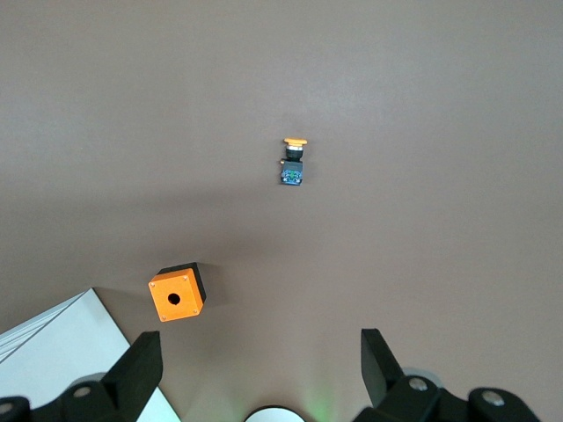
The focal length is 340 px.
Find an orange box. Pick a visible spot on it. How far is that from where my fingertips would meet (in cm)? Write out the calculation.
Where the fingertips would meet: pixel (261, 336), depth ≈ 16.4 cm
Orange box: pixel (177, 287), depth ≈ 58.5 cm
Ahead = object depth − fingertip depth = 58.5 − 16.4 = 42.1 cm
Right of the fingertips ≈ -17.2 cm
Down from the fingertips ≈ 7.0 cm
Distance = √(ahead² + right² + down²) = √(42.1² + (-17.2)² + 7.0²) = 46.0 cm
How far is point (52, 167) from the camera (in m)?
0.602
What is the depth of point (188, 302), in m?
0.591
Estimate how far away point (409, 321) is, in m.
0.669
